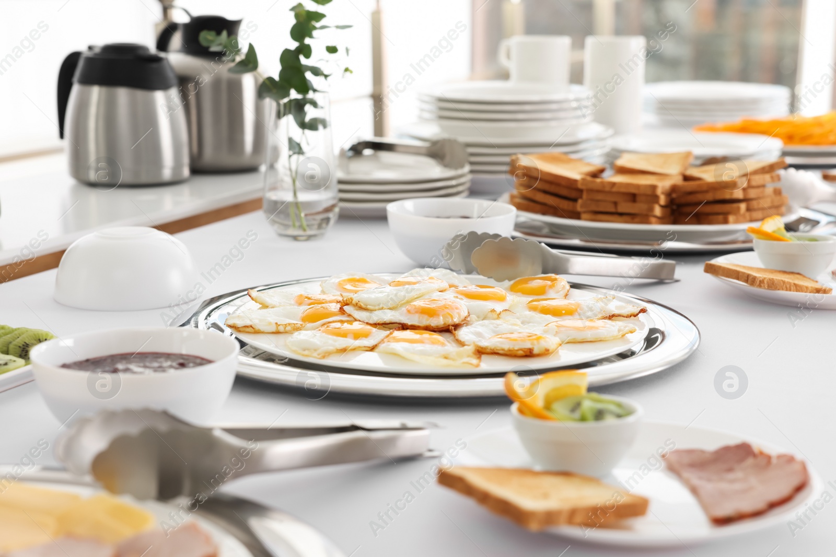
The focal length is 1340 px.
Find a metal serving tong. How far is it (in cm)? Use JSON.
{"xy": [216, 449], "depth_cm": 78.0}
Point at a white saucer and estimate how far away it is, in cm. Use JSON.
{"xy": [654, 486], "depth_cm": 81.8}
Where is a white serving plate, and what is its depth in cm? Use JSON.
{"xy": [484, 367], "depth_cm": 98.3}
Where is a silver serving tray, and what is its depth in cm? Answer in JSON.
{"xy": [353, 381], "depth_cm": 95.9}
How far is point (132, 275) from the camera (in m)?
1.197
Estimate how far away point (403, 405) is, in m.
0.963
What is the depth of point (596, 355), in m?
1.012
